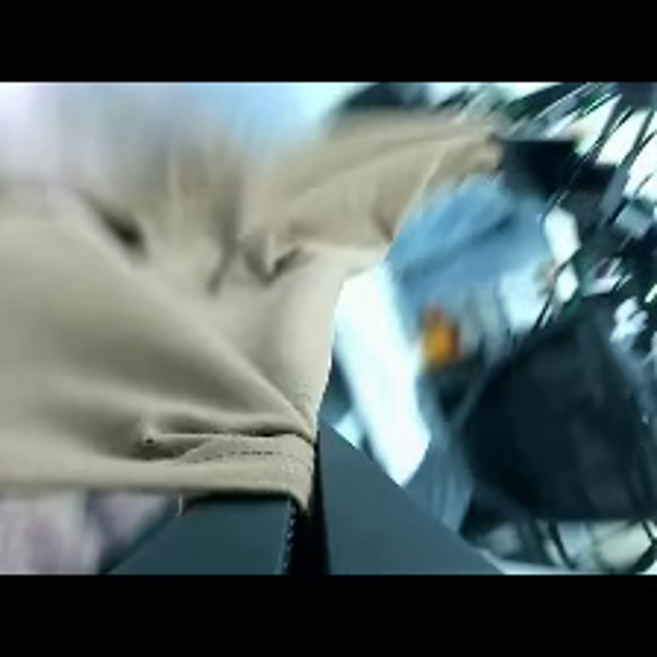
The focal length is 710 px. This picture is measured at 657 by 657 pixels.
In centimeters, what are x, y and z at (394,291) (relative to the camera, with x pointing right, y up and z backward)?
(14.6, 7.9, -116.5)

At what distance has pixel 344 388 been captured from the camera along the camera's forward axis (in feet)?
3.188

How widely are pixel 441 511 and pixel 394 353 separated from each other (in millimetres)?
279

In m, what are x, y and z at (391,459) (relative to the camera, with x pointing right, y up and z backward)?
(0.124, -0.173, -1.024)

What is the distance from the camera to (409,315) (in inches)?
46.81

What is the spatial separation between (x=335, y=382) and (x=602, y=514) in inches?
32.78

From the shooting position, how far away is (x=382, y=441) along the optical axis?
1.017 meters

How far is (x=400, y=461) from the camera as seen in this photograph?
1042 millimetres

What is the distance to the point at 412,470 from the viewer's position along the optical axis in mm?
1064

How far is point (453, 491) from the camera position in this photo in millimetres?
1210

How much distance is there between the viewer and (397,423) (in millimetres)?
1052

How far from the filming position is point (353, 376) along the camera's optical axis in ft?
3.236

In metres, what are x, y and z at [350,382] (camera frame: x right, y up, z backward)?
(0.062, -0.060, -0.983)

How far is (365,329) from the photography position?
102.7 centimetres
